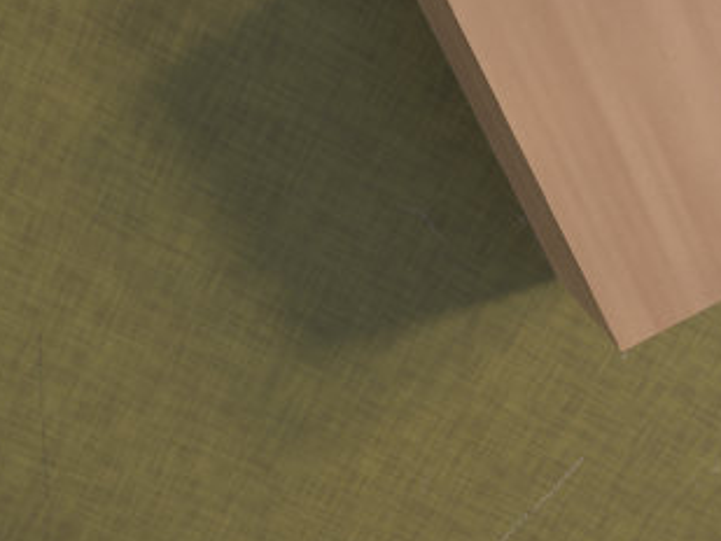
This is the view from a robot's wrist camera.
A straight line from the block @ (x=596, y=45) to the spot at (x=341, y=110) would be 84 mm long.
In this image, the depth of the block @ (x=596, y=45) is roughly 144 mm.
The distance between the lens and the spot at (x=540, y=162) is 149 mm.
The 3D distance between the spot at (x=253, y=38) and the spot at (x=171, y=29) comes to 20 mm.
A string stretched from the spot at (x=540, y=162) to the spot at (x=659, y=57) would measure 27 mm.
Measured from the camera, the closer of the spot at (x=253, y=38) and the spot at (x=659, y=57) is the spot at (x=659, y=57).
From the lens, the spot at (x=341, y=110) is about 215 mm away.
